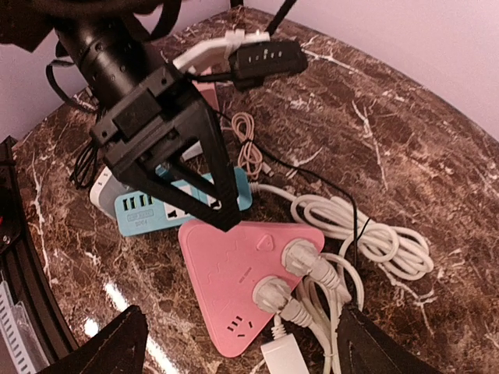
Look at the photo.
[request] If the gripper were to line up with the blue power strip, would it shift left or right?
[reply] I'm going with left.
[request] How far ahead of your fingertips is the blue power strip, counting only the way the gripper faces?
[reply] 0.183m forward.
